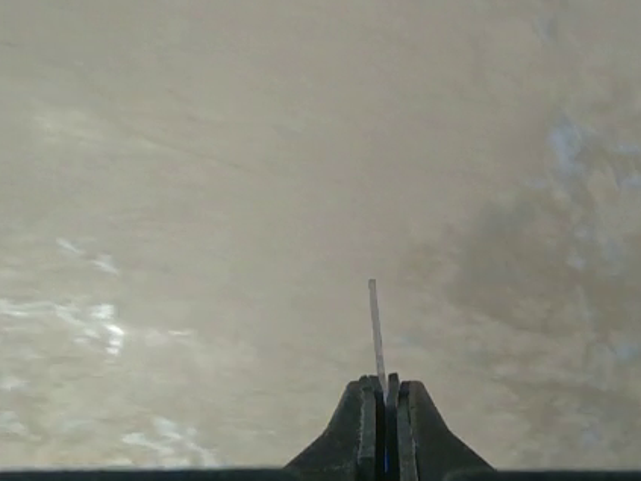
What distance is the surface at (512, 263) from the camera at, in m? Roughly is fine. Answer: 0.22m
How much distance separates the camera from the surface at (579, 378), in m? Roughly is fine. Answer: 0.21m
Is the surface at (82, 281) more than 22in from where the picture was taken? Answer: no
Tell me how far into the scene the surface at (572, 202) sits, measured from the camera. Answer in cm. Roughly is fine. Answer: 22cm
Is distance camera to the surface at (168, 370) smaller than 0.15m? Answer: no
